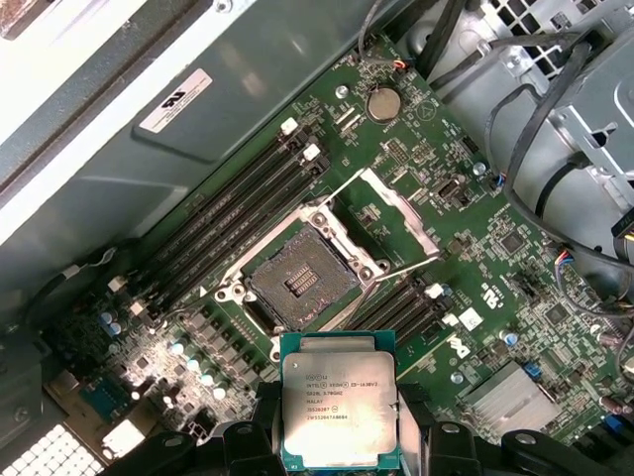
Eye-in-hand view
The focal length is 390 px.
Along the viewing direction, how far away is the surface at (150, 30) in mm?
about 102 millimeters
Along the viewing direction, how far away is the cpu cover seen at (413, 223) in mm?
about 255 millimeters
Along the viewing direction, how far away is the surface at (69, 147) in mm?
about 107 millimeters
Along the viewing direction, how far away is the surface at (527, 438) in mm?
about 101 millimeters
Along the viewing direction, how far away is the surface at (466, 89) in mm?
about 261 millimeters
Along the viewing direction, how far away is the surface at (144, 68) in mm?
about 104 millimeters
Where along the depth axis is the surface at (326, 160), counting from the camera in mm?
about 248 millimeters
